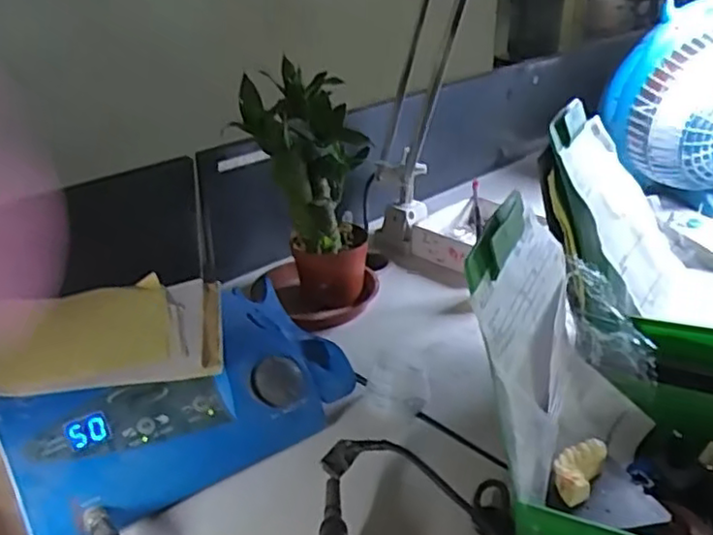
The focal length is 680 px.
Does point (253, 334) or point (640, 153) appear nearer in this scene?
point (253, 334)

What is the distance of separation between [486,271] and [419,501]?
19.1 centimetres

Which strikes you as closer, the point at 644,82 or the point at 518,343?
the point at 518,343

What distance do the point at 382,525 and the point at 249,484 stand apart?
0.103 metres

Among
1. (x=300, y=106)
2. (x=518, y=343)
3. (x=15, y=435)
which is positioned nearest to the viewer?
(x=518, y=343)

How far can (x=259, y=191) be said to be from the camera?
784mm

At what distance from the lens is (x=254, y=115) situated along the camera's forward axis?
59.9cm

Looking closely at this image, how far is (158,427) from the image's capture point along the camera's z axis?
0.469 meters

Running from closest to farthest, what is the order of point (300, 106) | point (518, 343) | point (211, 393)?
point (518, 343)
point (211, 393)
point (300, 106)

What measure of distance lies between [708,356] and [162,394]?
0.396 metres

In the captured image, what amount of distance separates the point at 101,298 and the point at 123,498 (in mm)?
191

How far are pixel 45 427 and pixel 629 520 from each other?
1.190 ft

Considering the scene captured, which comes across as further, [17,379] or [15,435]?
[17,379]

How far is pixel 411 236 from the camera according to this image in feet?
2.689

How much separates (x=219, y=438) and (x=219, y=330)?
0.274ft

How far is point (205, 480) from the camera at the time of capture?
49.1cm

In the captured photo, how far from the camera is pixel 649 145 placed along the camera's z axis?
0.887 meters

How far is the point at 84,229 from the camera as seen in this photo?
0.502m

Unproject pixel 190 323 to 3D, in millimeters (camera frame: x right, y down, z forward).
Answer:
(-130, 44, 535)

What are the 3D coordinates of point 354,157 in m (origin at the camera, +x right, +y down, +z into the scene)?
(-0.002, -0.108, 0.669)

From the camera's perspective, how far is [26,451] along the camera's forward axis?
428mm

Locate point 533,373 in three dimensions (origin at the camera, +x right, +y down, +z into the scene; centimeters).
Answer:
(10.5, 6.3, 40.6)

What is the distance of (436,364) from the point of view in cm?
61.1
